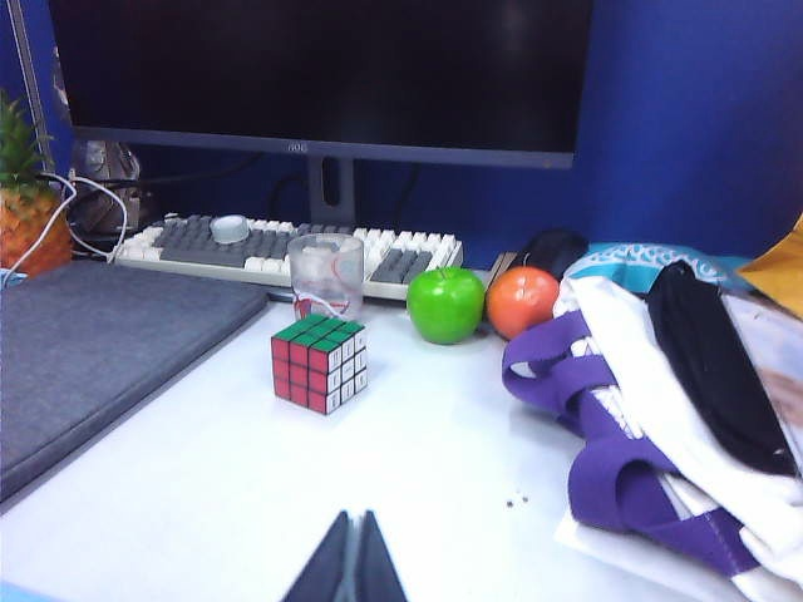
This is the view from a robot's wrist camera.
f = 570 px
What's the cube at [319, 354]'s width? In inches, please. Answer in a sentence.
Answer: The breadth of the cube at [319, 354] is about 3.0in.
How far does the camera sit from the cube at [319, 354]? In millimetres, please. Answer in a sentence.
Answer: The distance from the camera to the cube at [319, 354] is 437mm.
